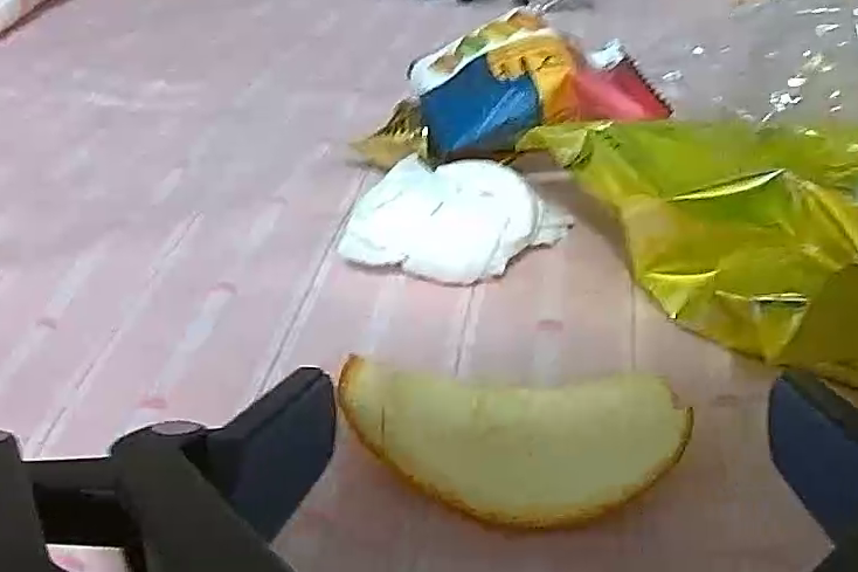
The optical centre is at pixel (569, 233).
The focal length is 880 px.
Operator: With the camera at the origin and axes x right, y up, z forward, what are the coordinates of the yellow-green foil wrapper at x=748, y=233 in metres?
Robot: (0.048, -0.015, 0.214)
Operator: Compute the position of the white tissue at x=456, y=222 relative to the camera in metres. Axis convention: x right, y up, z forward.
Robot: (-0.027, -0.013, 0.231)
